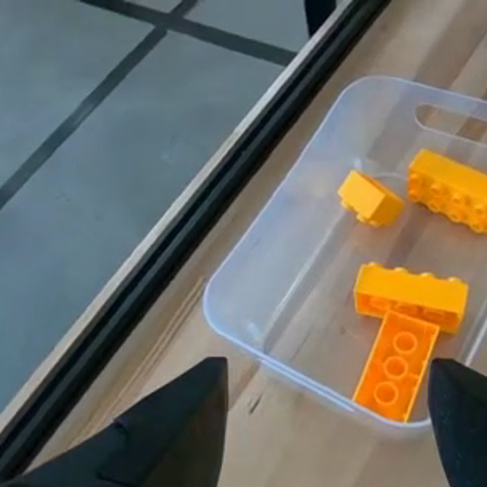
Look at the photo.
**Which of the two, the yellow block seen at (370, 200) or the yellow-orange block seen at (455, 190), is physically smaller?**
The yellow block

**Taking the yellow block seen at (370, 200) as reference, does the yellow-orange block seen at (455, 190) lie to the right or left of it in the picture?**
Right

